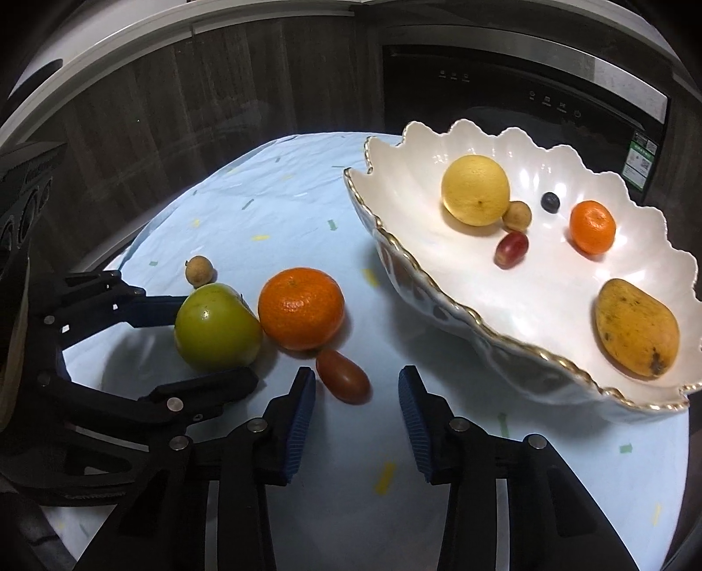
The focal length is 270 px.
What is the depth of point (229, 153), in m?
0.45
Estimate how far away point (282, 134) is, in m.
0.49
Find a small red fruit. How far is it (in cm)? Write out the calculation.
Location: (343, 381)
Opposite edges: (317, 356), (368, 400)
Span in the image = √((368 - 317)² + (400 - 356)²) = 67 px
Real span ≈ 3.2 cm
Distance = focal length · real span / span in the image = 270 · 3.2 / 67 = 12.9 cm
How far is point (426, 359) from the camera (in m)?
0.14
